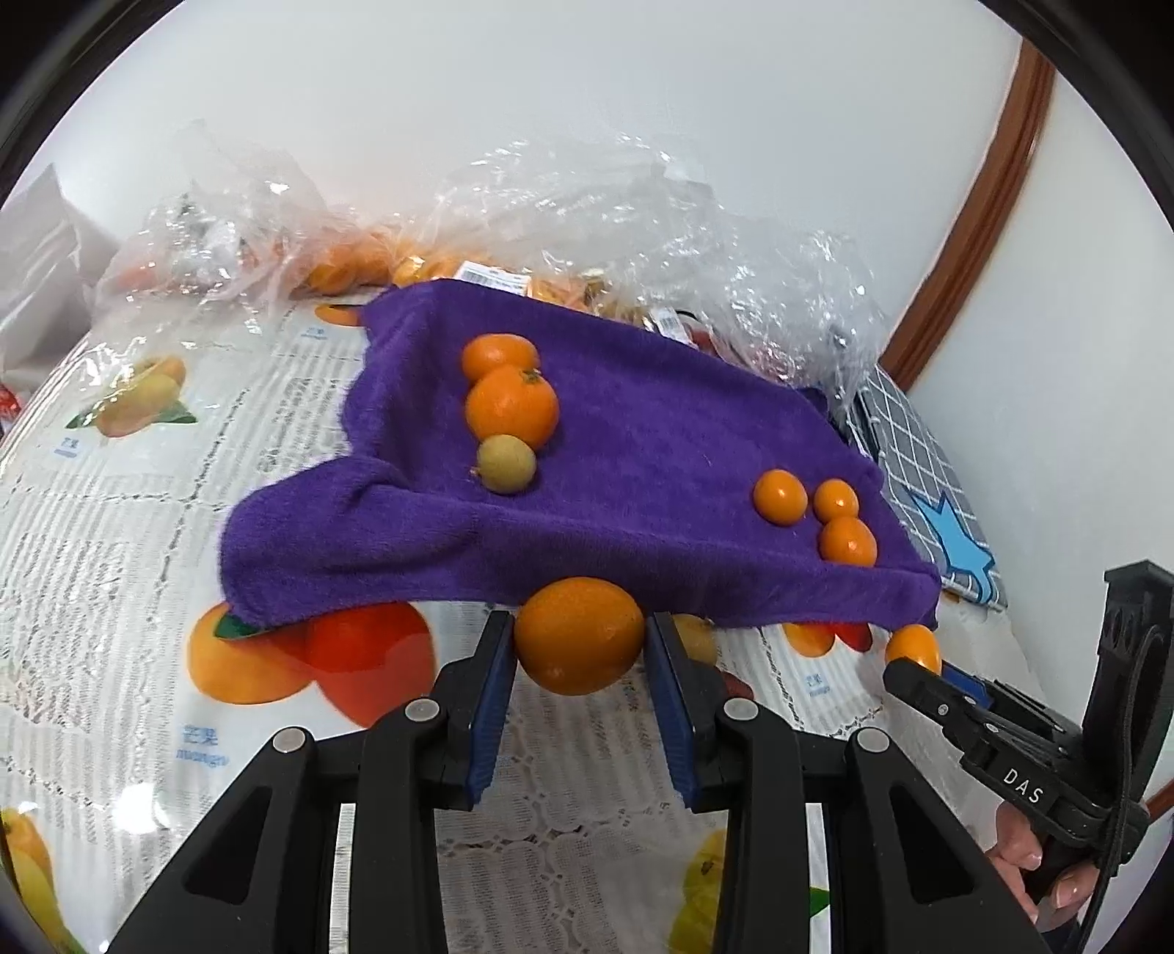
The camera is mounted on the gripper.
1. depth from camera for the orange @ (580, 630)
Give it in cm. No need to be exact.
Roughly 11 centimeters from the viewpoint.
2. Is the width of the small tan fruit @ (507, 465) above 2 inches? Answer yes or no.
No
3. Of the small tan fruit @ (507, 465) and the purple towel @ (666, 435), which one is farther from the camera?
The purple towel, by depth.
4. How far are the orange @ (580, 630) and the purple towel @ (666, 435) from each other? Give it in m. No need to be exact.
Straight line: 0.20 meters.
